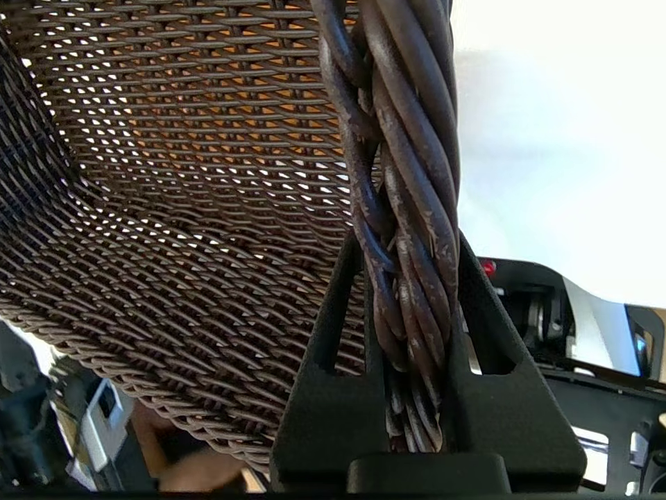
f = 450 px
What is the depth value of the surface at (26,466) (m)?
0.505 m.
Please report the distance between the lens and the surface at (7,467). I need it in m.
0.494 m.
Can you tell how far the surface at (639,447) is from the camera (m)?
0.309 m.
How far into the scene is the surface at (571,85), counting from the camera (m)?
0.330 m.
The surface at (484,46) — depth (m)?
0.357 m.
What's the distance from my viewpoint to the surface at (535,62) (m)?
0.340 m.
what depth is the surface at (486,94) at
I need it in m.
0.368 m.
dist the surface at (484,46) to the surface at (571,85) (m)?
0.076 m.
